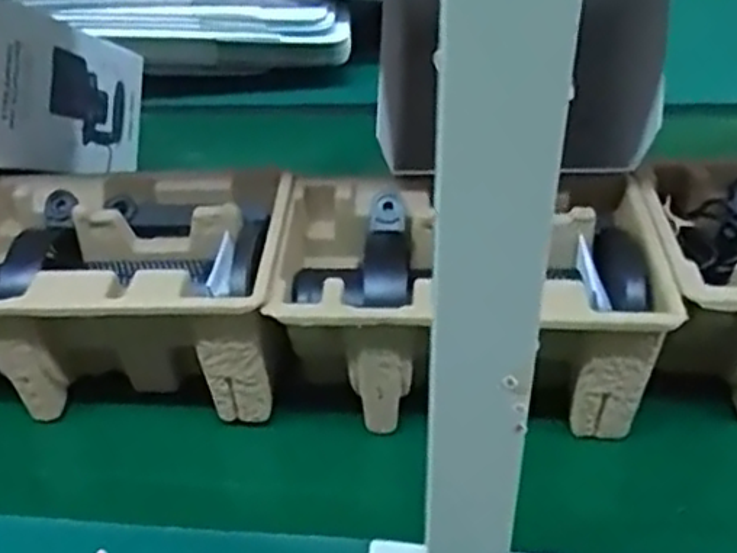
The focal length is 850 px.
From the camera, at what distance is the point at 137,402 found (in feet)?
1.829

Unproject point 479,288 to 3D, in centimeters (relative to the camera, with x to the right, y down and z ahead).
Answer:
(3.8, 0.4, 29.7)

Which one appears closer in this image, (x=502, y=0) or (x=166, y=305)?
(x=502, y=0)

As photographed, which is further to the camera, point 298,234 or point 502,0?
point 298,234

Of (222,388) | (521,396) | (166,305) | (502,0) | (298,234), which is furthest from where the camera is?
(298,234)

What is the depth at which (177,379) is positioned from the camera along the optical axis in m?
0.555

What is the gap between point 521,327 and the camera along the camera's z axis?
0.307m

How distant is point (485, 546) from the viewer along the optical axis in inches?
15.38

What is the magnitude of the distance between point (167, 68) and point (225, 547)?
1.850ft

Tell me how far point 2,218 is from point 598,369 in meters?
0.402

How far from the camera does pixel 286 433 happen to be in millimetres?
536

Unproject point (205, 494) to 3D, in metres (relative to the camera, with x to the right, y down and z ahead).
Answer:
(-0.102, 0.136, 0.526)

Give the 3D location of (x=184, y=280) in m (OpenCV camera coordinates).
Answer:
(-0.105, 0.003, 0.477)

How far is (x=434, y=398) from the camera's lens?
33.4 centimetres

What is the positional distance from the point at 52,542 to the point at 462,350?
0.279m

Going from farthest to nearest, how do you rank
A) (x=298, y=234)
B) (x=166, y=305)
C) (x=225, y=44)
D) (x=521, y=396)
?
(x=225, y=44) → (x=298, y=234) → (x=166, y=305) → (x=521, y=396)

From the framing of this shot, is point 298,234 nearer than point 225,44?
Yes

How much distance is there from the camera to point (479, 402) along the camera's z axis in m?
0.331

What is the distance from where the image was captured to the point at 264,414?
526mm

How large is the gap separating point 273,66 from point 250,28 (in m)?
0.045

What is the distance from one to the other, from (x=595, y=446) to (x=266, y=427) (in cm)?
20.5

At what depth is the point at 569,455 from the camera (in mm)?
532

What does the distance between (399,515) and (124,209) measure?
26.3 centimetres
